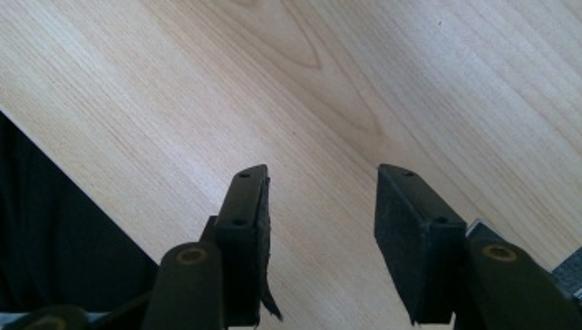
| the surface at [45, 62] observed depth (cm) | 16.6 |
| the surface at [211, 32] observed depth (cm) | 16.1 |
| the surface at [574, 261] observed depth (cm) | 16.1 |
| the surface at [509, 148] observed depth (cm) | 15.9 |
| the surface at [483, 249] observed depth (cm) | 7.0 |
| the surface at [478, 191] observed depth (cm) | 16.1 |
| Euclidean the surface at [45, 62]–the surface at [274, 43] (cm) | 10.7 |
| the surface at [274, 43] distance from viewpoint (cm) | 16.0 |
